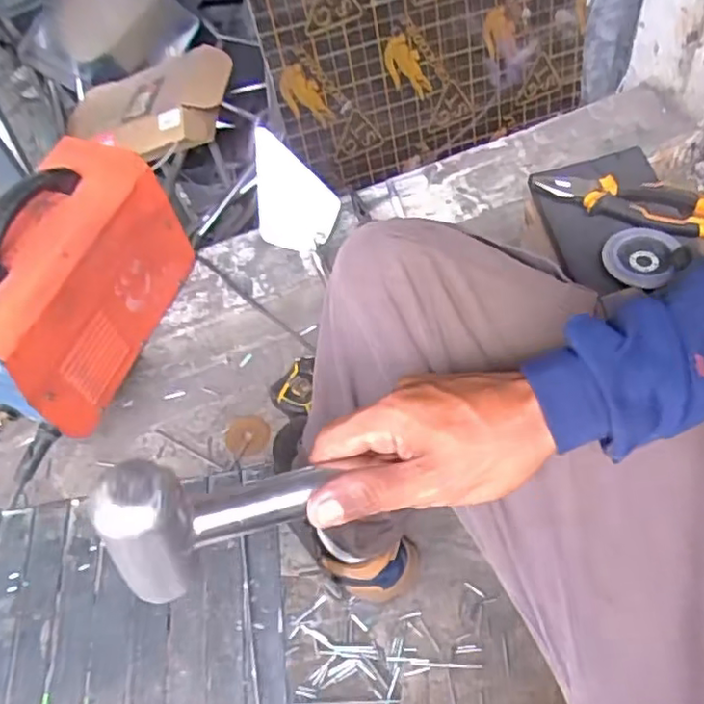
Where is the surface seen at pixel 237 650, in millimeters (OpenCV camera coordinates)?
(-73, 192, 400)

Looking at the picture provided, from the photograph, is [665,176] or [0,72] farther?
[0,72]

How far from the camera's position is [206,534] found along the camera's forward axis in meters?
0.309

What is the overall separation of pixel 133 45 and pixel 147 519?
5.155 feet

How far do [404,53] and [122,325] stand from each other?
0.597 metres

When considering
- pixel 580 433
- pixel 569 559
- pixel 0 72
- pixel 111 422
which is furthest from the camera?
pixel 0 72

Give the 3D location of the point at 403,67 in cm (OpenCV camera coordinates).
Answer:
(8.5, -45.0, 102.5)

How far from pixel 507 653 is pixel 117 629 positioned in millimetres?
493

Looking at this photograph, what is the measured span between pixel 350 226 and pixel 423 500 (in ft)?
2.440

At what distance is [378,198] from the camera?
102.2 centimetres

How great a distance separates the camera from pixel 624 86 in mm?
1161

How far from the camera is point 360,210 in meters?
0.997

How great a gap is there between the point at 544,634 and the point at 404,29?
917 mm

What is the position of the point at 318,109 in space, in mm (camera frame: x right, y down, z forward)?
(-50, -383, 1031)

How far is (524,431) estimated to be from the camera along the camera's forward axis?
30.3 cm

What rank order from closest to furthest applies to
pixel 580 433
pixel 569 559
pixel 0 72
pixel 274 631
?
pixel 580 433, pixel 569 559, pixel 274 631, pixel 0 72

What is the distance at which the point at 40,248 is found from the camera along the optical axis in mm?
750

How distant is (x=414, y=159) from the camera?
1143 mm

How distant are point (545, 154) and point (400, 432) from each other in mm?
888

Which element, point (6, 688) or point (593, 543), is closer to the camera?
point (593, 543)

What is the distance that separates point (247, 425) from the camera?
0.938 metres

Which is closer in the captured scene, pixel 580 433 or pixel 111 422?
pixel 580 433

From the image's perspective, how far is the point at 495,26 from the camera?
1.049m
